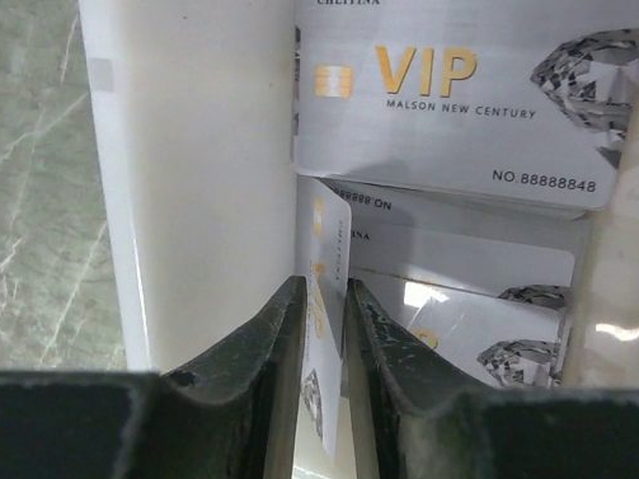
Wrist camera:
the silver credit card at (328, 314) distance to camera:
15 centimeters
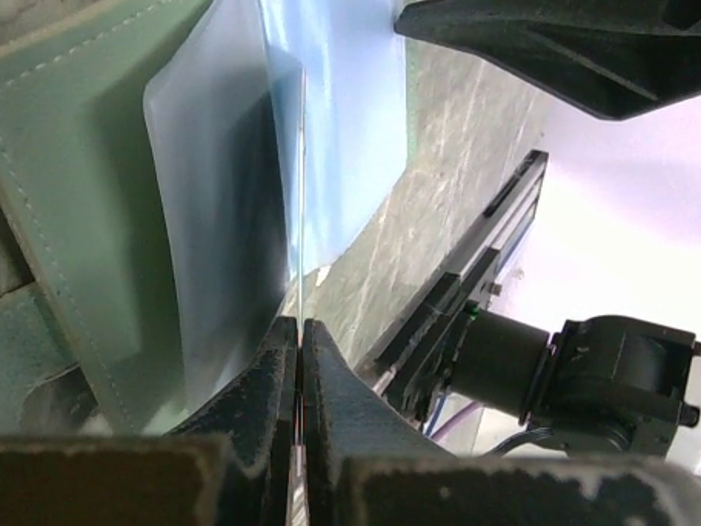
the sleeves at (325, 86) distance to camera:
16 centimeters
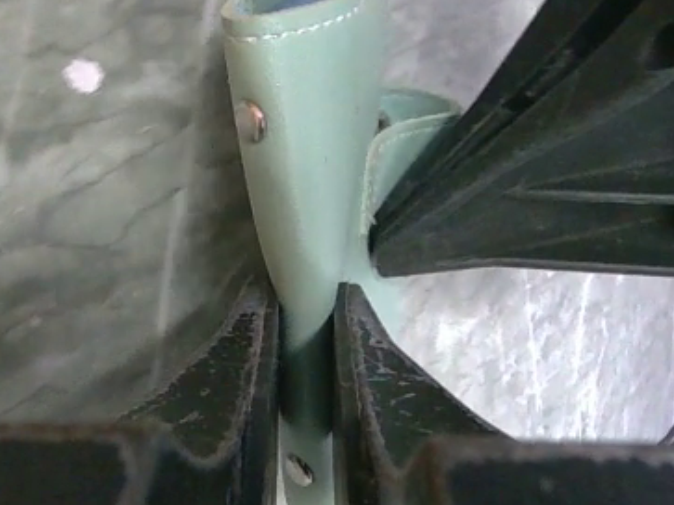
the folded card holder at (312, 116) distance to camera:
11 centimeters
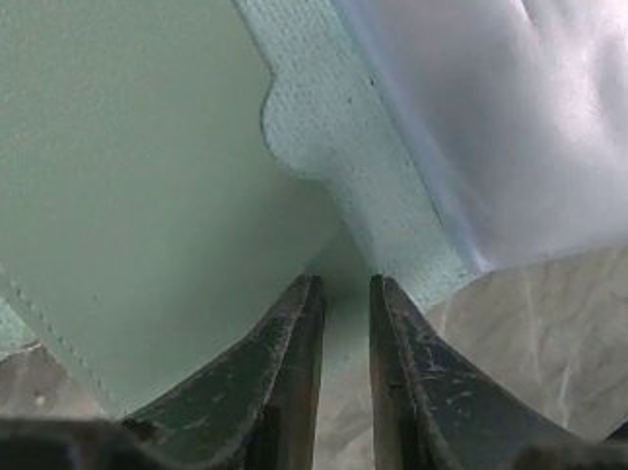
the card holder at (100, 156) distance to camera:
13 centimeters
